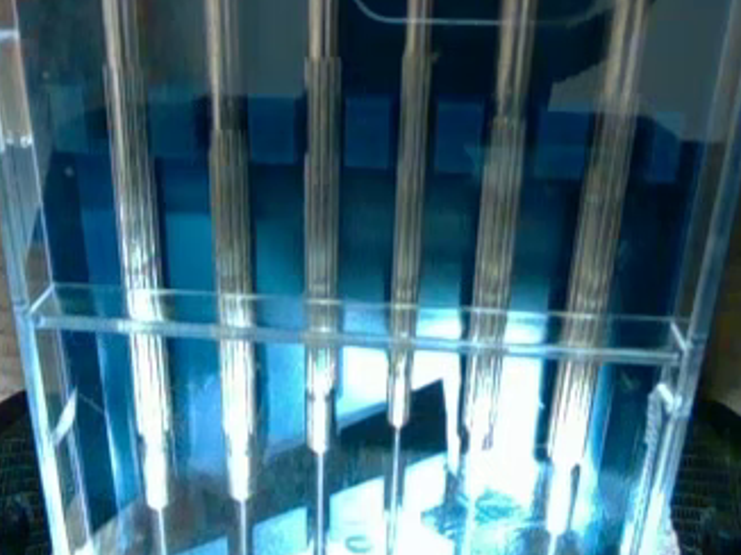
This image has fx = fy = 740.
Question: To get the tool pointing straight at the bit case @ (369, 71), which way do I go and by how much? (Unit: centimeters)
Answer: 0.1 centimetres right, 5.0 centimetres up

